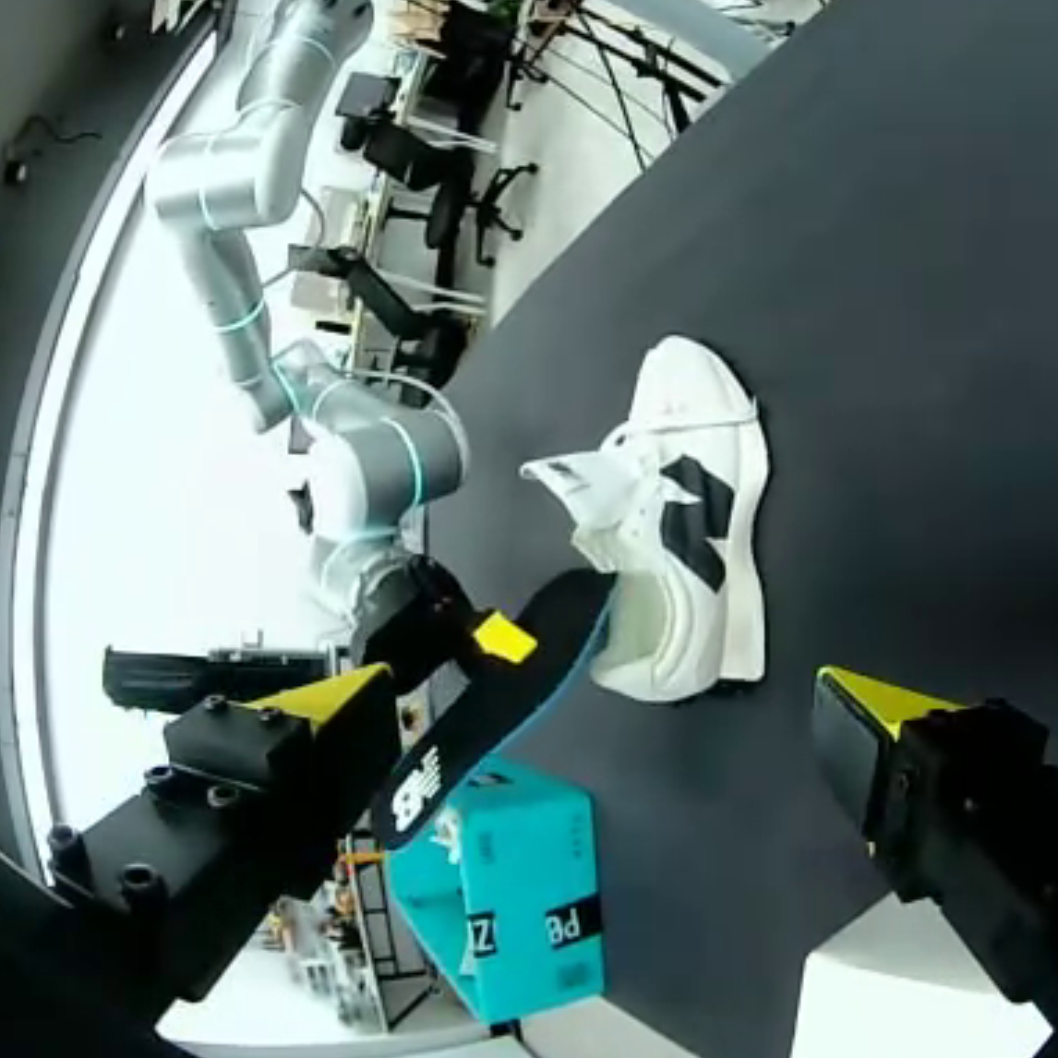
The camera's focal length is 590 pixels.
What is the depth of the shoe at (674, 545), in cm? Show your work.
Real size ≈ 21.5 cm
Opposite edges: (630, 413), (722, 683)
Size in the image = √((722 − 630)² + (683 − 413)²) = 285 px
Distance = focal length × real size ÷ size in the image = 590 × 21.5 ÷ 285 = 44.5 cm
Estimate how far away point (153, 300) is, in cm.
274.2
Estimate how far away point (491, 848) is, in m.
0.486
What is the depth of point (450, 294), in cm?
335.7
